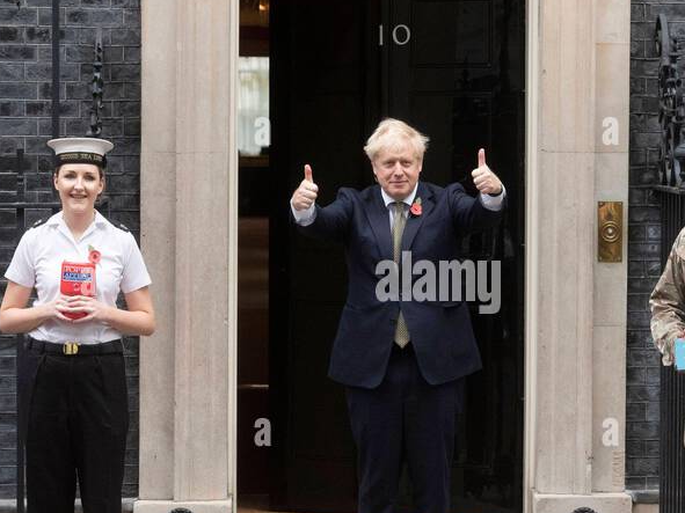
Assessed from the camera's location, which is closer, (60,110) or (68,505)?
(68,505)

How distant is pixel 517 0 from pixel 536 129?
2.20ft

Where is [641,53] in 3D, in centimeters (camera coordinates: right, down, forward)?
(140, -95, 975)

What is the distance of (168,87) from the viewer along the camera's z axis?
960cm

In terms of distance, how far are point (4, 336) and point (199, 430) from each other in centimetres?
109

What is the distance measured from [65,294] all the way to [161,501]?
188 cm

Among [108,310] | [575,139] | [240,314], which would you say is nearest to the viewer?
[108,310]

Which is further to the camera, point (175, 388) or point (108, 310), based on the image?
point (175, 388)

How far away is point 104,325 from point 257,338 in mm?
3204

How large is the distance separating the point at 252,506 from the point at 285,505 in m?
0.29

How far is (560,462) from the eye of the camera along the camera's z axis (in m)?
9.56

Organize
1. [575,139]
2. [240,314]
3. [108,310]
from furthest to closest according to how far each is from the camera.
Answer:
[240,314]
[575,139]
[108,310]

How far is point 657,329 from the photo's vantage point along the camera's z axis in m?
8.13

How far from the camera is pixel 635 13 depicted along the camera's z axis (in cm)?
974

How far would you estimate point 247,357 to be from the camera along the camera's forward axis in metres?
11.3

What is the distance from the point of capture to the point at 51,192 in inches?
387

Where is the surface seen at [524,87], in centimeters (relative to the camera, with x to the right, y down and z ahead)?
(87, -81, 994)

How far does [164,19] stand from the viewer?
9.62 meters

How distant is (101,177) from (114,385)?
0.82m

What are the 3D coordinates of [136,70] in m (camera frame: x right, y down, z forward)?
(-0.96, -0.87, 9.77)

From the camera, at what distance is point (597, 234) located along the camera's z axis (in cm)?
957

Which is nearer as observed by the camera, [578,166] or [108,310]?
[108,310]

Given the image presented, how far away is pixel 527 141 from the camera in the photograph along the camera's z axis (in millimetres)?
9881
